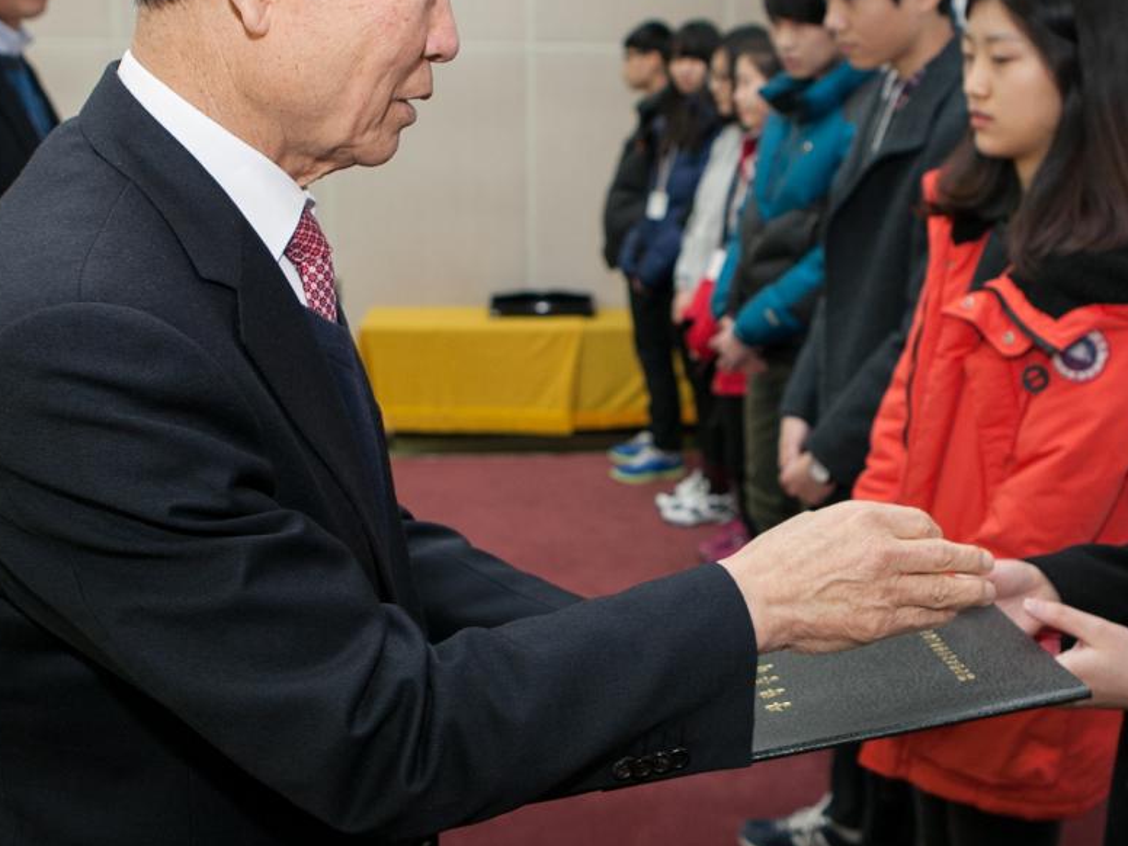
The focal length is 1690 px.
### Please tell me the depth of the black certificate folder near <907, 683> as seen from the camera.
Approximately 1.49 m

